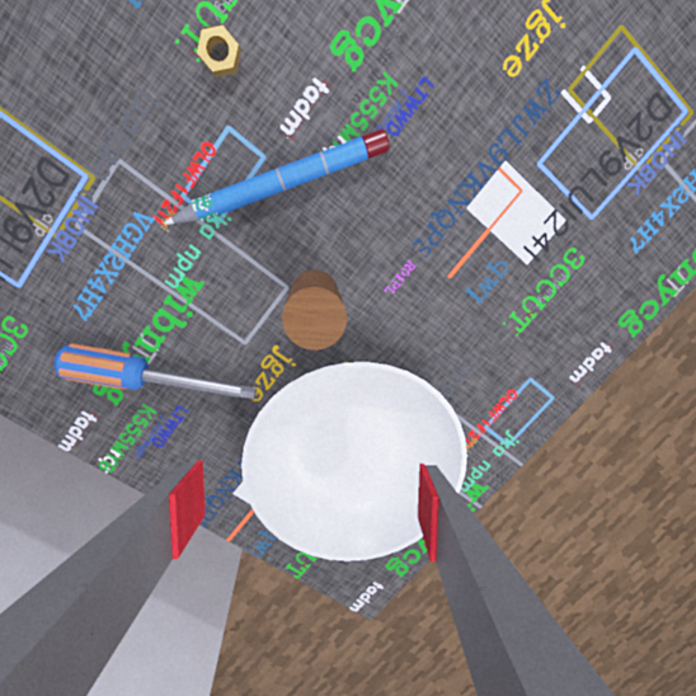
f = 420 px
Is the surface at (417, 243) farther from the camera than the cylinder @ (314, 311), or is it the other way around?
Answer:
the surface at (417, 243)
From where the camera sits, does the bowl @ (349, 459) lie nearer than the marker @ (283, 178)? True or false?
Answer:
false
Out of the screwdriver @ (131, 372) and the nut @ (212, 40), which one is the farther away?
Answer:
the screwdriver
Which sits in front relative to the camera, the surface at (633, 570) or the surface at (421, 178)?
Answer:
the surface at (421, 178)
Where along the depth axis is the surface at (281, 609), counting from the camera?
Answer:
139.9 centimeters
